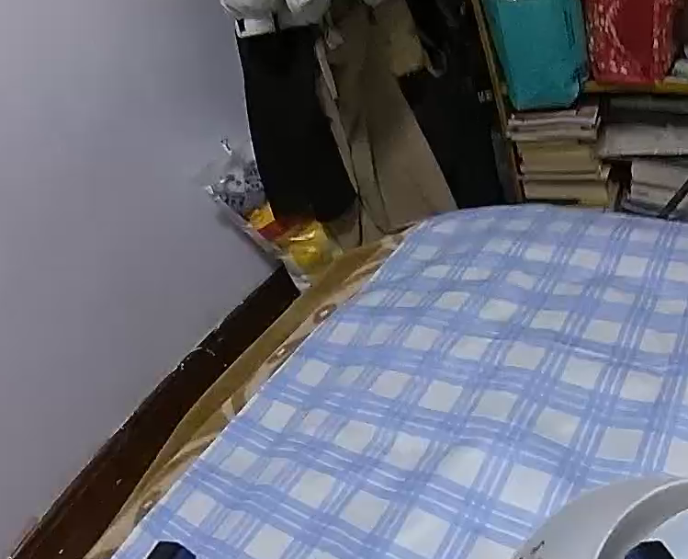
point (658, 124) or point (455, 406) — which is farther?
point (658, 124)

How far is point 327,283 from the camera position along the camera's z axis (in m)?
0.742

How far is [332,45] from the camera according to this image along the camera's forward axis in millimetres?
1104

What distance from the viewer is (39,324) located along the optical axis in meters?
1.054

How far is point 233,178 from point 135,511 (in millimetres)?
901

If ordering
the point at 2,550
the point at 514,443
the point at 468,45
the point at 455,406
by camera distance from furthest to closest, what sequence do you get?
the point at 468,45 → the point at 2,550 → the point at 455,406 → the point at 514,443

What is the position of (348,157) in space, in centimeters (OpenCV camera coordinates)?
(0.6, -27.4, 125.5)

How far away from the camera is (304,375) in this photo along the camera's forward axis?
547mm

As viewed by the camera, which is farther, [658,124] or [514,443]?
[658,124]

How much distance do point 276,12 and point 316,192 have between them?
0.416m

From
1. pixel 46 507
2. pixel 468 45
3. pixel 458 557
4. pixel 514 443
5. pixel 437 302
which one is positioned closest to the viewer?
pixel 458 557

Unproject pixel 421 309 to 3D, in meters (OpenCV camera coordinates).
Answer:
(0.076, 0.029, 0.555)

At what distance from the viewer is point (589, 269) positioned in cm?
53.2

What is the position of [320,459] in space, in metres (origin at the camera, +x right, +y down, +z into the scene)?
(-0.021, 0.143, 0.440)

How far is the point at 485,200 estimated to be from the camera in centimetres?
133.4

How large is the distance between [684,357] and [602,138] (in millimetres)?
877

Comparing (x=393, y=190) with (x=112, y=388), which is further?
(x=393, y=190)

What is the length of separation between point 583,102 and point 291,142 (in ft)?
2.042

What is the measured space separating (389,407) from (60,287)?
89.6 centimetres

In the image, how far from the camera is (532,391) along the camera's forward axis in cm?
41.5

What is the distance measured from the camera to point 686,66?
0.941 meters

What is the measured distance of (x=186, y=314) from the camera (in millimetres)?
1329

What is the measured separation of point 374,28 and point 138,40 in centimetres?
51.8
